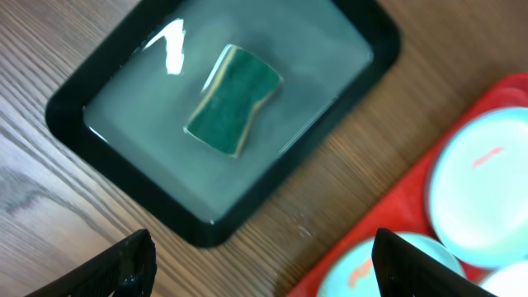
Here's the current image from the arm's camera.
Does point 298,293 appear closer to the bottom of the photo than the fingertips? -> Yes.
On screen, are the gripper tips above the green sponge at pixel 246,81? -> No.
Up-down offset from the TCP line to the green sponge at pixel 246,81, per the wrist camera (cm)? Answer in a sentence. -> In gripper coordinates, the vertical delta from the gripper's pointing axis to the green sponge at pixel 246,81 is 2.2cm up.
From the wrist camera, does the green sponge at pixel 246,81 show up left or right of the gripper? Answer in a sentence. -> Measured against the claw, the green sponge at pixel 246,81 lies left.
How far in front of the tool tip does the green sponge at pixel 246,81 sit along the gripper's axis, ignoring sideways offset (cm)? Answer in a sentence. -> The forward distance from the fingertips along the gripper's axis to the green sponge at pixel 246,81 is 16.8cm.
